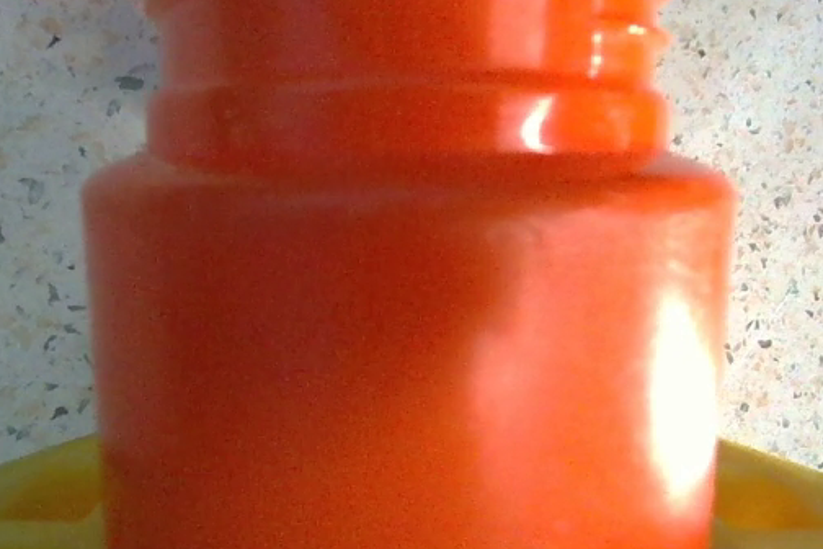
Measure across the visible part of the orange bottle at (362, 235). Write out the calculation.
Physical size ~ 5.2 cm
Opposite edges: (87, 235), (729, 235)
Size in pixels = 729 - 87 = 642 px
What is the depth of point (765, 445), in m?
0.155
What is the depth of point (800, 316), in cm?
16.2
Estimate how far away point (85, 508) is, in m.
0.067
